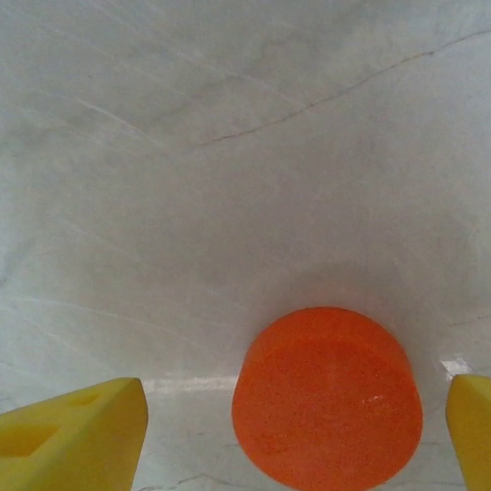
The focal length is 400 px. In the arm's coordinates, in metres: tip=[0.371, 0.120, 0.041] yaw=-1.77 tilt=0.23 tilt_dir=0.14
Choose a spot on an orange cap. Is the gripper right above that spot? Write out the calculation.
Orange cap: pixel (327, 411)
Spot straight below the gripper: (296, 376)
Gap right in the image ≈ 0.008 m
Gap up in the image ≈ -0.011 m
Image right, in the arm's axes = (cos(yaw), sin(yaw)) = (cos(-1.77), sin(-1.77)) = (-0.198, -0.980)
Image up, in the arm's axes = (-sin(yaw), cos(yaw)) = (0.980, -0.198)
Move = gap right × image right + gap up × image up = 0.008 × (-0.198, -0.980) + (-0.011) × (0.980, -0.198) = (-0.012, -0.006) m
New position = tip + move = (0.371, 0.120) + (-0.012, -0.006) = (0.359, 0.114) m
Length of the move = √((-0.012)² + (-0.006)²) = 0.013 m
Lined up (within 0.02 m)? 0.013 < 0.02, so yes
